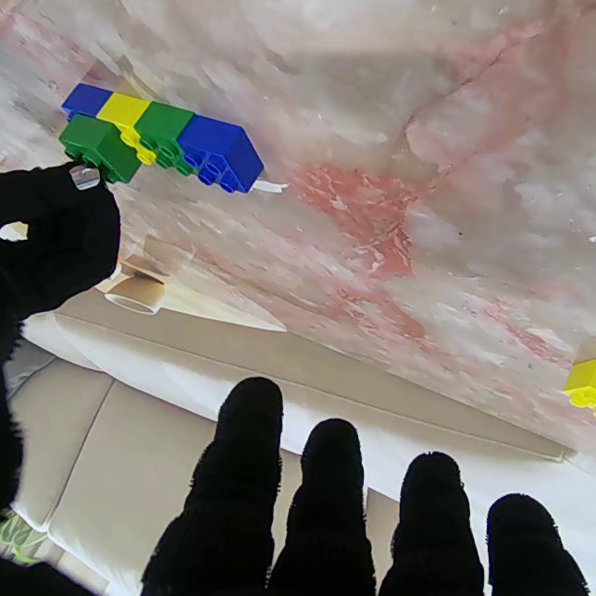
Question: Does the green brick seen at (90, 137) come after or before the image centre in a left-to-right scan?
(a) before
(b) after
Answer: a

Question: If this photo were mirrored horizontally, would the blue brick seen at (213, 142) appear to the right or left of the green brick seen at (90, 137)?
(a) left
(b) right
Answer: a

